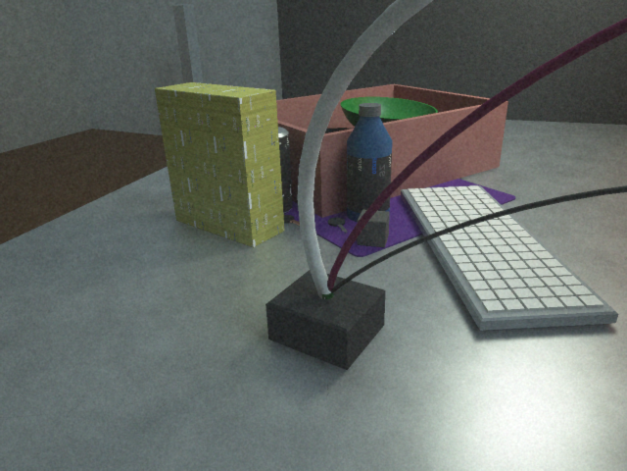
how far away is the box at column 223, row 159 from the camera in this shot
23.8 in
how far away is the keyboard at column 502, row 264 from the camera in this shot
20.9 in
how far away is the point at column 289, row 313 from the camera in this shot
16.7 in
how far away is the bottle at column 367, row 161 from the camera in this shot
25.5 in
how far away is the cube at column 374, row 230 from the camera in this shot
23.9 in
